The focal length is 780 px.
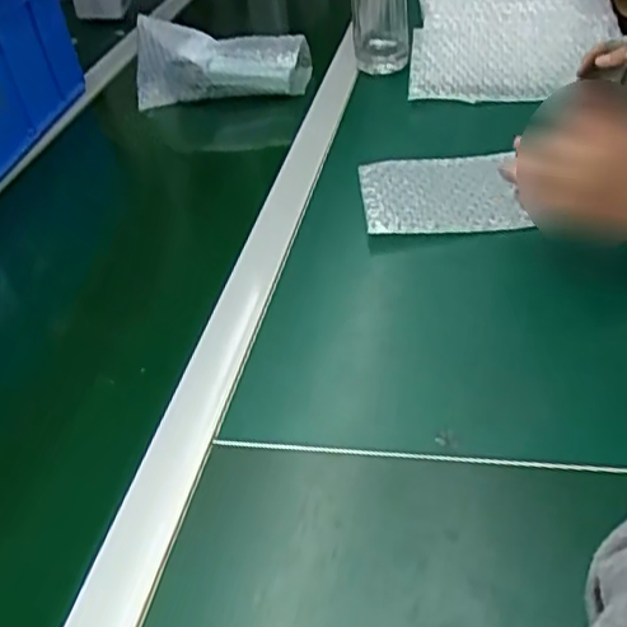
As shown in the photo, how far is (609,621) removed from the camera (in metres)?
0.31

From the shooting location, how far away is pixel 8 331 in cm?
90.1

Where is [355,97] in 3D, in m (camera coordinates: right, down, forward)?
(0.051, -0.261, 0.938)

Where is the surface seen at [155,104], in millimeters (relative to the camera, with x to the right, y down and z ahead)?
(-199, -263, 988)

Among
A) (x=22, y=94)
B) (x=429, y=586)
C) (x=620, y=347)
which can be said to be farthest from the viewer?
(x=22, y=94)

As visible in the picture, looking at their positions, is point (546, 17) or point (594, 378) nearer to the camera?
point (594, 378)

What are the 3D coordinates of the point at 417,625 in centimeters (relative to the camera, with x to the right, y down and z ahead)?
(5.2, 15.4, 38.1)

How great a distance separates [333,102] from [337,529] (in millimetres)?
758

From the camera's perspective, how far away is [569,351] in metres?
0.60

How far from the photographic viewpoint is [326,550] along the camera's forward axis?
0.42 metres

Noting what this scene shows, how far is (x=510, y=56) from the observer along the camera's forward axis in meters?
0.92

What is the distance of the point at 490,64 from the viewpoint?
921mm

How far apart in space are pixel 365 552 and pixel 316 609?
0.139 ft

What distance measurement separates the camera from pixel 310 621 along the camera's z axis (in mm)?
387

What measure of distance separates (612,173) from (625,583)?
0.51 meters

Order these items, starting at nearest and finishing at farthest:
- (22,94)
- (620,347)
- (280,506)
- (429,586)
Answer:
(429,586)
(280,506)
(620,347)
(22,94)

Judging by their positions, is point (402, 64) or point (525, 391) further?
point (402, 64)

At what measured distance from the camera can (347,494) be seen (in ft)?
1.46

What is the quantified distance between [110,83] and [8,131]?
0.45 m

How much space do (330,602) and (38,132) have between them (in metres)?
0.73

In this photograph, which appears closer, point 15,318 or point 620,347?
point 620,347

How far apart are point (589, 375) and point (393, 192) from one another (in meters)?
0.24

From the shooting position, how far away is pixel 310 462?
47.0 cm
